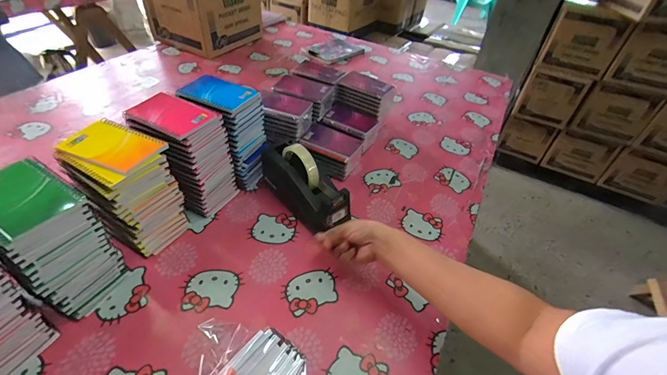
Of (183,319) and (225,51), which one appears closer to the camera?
(183,319)

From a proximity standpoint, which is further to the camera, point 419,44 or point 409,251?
point 419,44

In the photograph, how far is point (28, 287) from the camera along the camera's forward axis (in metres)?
0.392

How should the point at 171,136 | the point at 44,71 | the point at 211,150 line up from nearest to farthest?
the point at 171,136 → the point at 211,150 → the point at 44,71

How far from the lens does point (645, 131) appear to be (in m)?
1.680

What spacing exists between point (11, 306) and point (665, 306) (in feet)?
6.736

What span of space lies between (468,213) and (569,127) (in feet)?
5.336

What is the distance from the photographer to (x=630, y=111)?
1689 millimetres

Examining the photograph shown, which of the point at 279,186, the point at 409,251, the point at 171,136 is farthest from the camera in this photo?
the point at 279,186

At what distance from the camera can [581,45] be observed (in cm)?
162.8

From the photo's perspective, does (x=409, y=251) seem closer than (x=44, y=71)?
Yes

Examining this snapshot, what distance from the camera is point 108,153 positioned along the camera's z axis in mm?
477

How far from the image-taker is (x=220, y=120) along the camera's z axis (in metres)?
0.570

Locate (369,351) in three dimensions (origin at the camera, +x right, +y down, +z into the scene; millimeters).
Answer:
(52, 238, 471)

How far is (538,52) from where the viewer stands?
1.645 meters

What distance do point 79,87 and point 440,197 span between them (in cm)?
104.8

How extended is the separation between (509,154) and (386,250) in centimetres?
203.6

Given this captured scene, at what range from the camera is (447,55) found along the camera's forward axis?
7.394 ft

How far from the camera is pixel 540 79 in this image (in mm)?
1749

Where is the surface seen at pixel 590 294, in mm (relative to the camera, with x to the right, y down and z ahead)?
(1184, 491, 1495)

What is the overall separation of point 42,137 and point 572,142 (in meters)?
2.399

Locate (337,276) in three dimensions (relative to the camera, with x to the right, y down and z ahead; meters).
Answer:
(0.007, 0.151, 0.554)

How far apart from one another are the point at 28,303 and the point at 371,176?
0.605 metres
